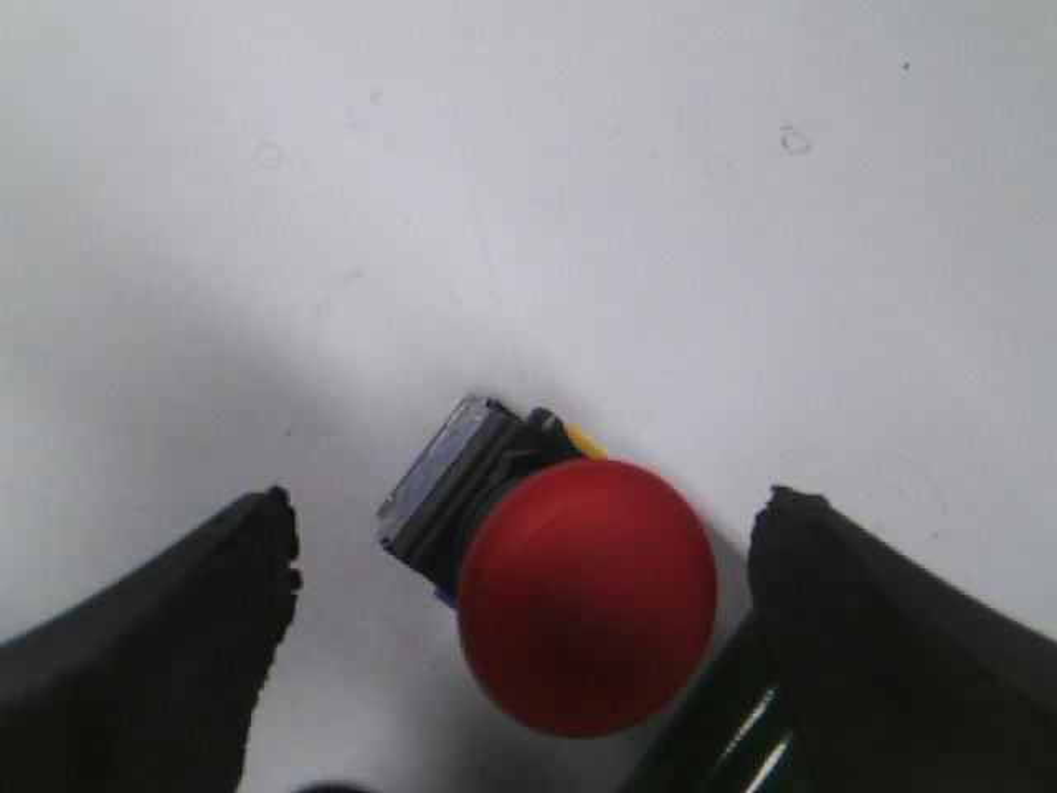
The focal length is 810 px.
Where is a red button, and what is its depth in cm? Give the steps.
Position in the image: (588, 579)
Opposite edges: (577, 736), (595, 459)
Size in the image = sqrt((595 - 577)^2 + (736 - 459)^2) = 278 px
True size ≈ 3.8 cm
Distance from the camera = focal length * true size / size in the image = 810 * 3.8 / 278 = 11.1 cm
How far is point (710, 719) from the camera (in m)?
0.14
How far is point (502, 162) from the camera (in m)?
0.18
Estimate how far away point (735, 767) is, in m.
0.13
